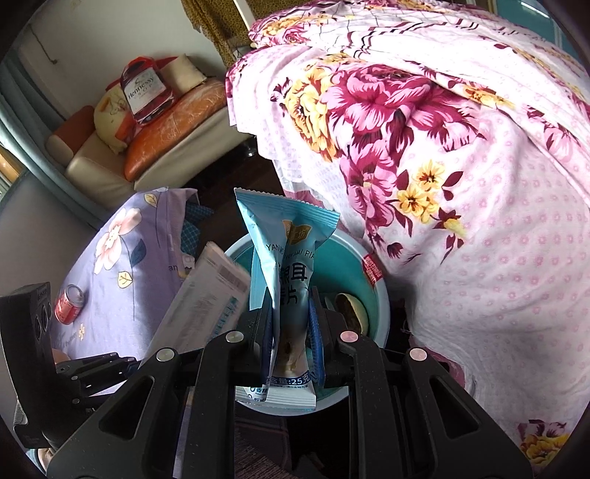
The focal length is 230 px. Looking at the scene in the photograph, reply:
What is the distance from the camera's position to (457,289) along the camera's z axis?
0.14m

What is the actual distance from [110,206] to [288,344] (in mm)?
1190

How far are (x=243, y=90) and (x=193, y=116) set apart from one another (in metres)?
0.61

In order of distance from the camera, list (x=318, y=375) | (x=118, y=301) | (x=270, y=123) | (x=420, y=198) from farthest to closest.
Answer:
(x=270, y=123)
(x=118, y=301)
(x=420, y=198)
(x=318, y=375)

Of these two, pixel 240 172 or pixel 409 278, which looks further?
pixel 240 172

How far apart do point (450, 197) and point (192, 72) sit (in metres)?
1.45

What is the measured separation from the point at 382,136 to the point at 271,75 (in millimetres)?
246

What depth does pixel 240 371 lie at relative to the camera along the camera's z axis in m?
0.07

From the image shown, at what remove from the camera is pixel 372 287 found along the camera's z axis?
0.760 feet

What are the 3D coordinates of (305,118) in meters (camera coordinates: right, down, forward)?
(0.018, -0.148, 0.255)

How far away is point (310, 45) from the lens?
0.31 m

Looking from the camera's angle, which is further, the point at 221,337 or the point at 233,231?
the point at 233,231

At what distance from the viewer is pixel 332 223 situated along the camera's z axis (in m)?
0.14

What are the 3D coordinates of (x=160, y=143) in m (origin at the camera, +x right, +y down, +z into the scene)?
(-0.584, -0.425, 0.835)

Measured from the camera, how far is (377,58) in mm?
204

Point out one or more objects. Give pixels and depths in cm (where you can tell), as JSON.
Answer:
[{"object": "red can", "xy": [70, 299]}, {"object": "light blue snack packet", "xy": [291, 258], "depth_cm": 12.2}]

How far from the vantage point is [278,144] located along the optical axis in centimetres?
36.0

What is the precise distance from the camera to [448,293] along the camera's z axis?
0.15 m
